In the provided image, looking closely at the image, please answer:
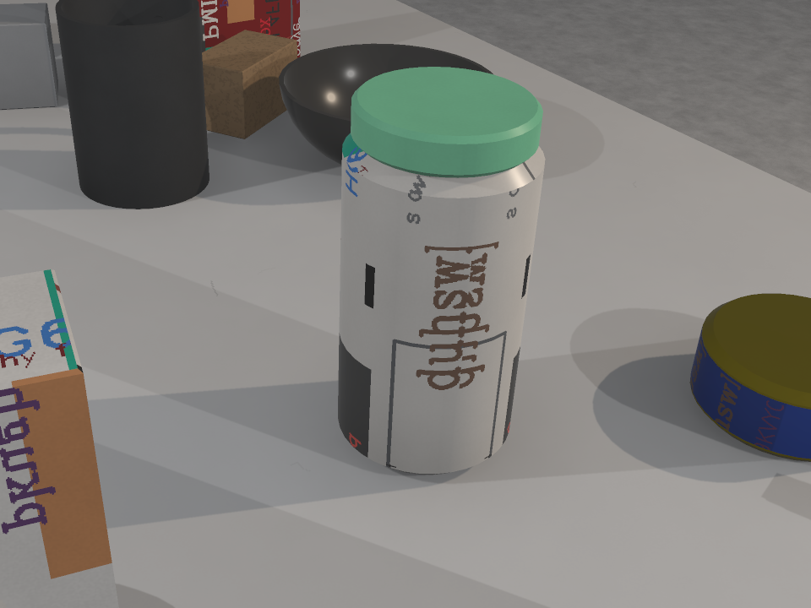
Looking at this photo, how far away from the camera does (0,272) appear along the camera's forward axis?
0.527 meters

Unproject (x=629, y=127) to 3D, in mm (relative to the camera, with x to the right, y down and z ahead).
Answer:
(158, -124, 725)

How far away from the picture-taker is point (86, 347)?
476 mm

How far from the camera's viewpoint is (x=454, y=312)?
0.366 meters

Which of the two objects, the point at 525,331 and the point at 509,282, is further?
the point at 525,331

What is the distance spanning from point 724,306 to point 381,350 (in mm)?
176

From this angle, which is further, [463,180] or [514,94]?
[514,94]

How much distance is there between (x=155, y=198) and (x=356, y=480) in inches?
9.94

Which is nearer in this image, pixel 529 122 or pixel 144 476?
pixel 529 122

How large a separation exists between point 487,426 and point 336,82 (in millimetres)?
354

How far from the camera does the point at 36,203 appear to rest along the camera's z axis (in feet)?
1.937

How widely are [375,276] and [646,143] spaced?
392 mm

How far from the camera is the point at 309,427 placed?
43.6cm

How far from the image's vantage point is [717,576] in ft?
1.238

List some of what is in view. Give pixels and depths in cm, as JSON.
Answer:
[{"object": "mug", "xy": [135, 100], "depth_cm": 55.5}, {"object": "jar", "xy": [435, 263], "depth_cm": 35.5}]

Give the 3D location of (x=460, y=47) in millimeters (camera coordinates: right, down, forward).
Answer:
(45, -211, 848)

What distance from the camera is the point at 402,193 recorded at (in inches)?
13.51

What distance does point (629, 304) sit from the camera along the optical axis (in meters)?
0.530
